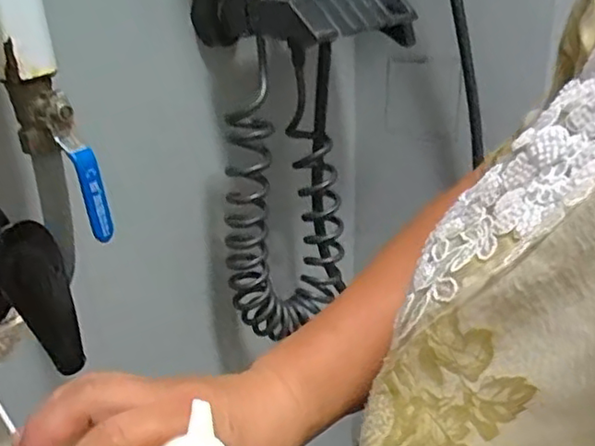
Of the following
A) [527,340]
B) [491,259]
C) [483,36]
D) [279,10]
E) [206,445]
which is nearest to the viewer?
[527,340]

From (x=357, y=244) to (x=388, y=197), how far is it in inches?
3.44

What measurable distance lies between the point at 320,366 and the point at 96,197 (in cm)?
19.7

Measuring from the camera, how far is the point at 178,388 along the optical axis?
11.83 inches

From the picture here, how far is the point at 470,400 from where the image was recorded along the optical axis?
0.208m

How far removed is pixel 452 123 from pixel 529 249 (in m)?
0.750

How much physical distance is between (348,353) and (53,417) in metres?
0.156

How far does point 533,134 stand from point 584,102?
21 millimetres

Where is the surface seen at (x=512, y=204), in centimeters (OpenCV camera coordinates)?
(8.1, -0.7, 24.1)

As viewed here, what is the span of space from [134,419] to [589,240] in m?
0.197

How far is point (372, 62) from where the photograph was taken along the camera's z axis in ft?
2.778

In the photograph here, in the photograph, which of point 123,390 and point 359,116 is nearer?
point 123,390

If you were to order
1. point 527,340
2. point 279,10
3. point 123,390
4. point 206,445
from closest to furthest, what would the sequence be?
1. point 527,340
2. point 206,445
3. point 123,390
4. point 279,10

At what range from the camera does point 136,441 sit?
265mm

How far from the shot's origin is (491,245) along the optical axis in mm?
236

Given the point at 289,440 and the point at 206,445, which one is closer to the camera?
the point at 206,445

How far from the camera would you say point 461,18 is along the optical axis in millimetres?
766

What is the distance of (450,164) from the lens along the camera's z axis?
95.8cm

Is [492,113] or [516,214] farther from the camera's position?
[492,113]

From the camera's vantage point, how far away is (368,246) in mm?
986

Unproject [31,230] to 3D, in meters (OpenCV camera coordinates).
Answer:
(-0.090, 0.003, 0.211)

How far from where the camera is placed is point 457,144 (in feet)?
3.106

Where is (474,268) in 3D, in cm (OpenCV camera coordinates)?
(6.5, 1.7, 23.2)
